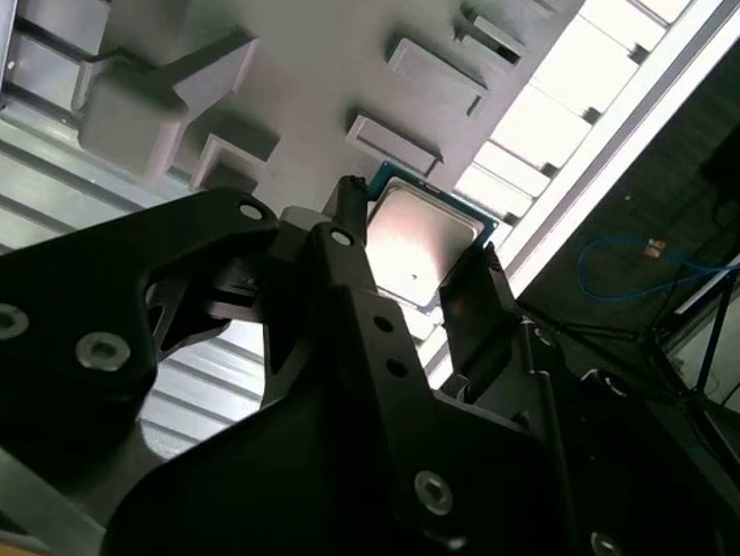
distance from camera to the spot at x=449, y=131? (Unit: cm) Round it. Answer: 31 centimeters
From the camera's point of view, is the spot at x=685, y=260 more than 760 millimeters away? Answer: Yes
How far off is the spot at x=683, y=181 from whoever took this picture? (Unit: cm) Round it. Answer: 121 centimeters
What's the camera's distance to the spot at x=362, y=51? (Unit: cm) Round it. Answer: 28 centimeters
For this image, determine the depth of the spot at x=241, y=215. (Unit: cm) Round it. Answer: 11 centimeters
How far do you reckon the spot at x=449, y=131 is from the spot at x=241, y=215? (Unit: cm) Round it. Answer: 23 centimeters
